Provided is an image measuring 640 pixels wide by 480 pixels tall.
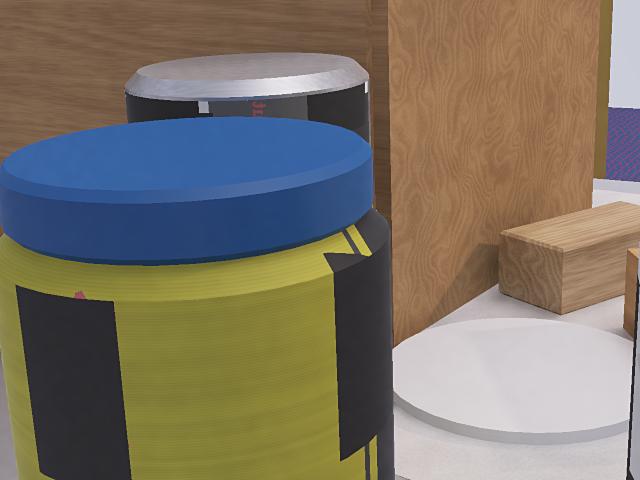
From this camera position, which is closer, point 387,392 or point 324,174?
point 324,174

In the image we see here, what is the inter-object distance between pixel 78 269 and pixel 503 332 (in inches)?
8.45

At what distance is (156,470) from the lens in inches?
7.90

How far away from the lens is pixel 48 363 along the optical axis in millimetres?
202

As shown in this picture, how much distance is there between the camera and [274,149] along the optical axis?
22.2 centimetres

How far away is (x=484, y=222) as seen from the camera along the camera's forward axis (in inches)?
16.61

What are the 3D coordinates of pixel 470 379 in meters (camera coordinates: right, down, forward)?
(0.050, 0.046, 0.338)

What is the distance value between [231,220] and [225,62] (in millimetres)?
138

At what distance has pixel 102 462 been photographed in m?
0.203

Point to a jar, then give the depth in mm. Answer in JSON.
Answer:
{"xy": [197, 303], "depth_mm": 191}

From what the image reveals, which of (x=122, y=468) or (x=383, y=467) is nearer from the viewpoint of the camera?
(x=122, y=468)

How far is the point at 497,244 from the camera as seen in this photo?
17.12 inches

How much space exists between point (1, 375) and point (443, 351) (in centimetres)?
15.9

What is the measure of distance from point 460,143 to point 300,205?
0.683 feet

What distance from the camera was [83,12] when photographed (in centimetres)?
42.4

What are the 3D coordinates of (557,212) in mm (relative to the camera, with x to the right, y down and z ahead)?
(112, -13, 483)

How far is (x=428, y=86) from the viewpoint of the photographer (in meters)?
0.370

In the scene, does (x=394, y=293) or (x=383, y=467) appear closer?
(x=383, y=467)
